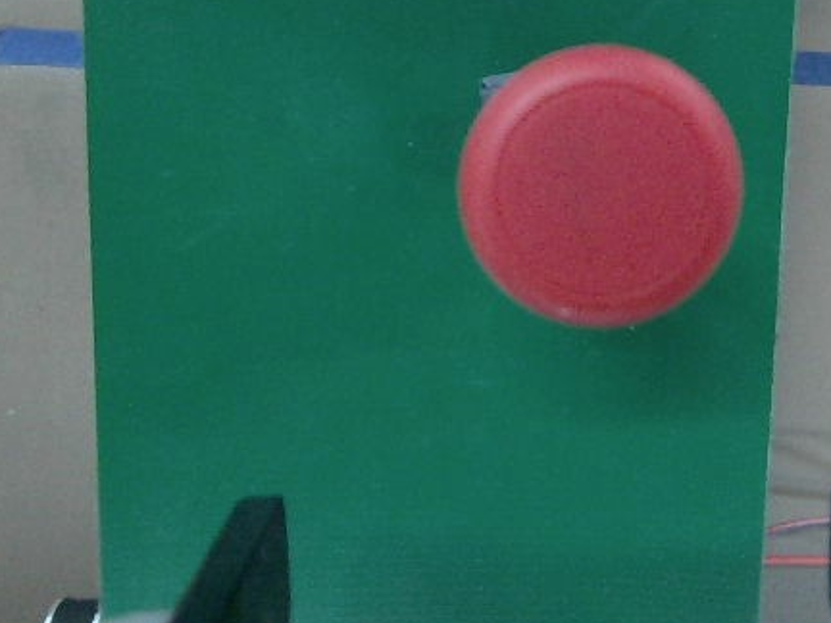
Question: How wide is the red button where the fingers would close on it in cm? Use a full sentence.
Answer: The estimated width of the red button is 5.1 cm.

